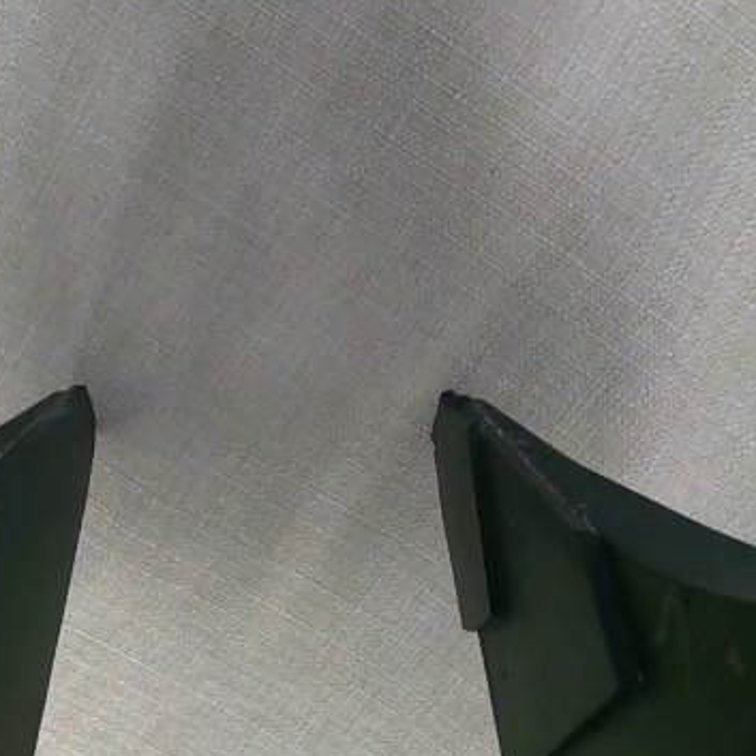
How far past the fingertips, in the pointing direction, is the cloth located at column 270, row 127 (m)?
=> 0.032
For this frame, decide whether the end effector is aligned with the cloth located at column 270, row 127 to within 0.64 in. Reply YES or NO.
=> NO
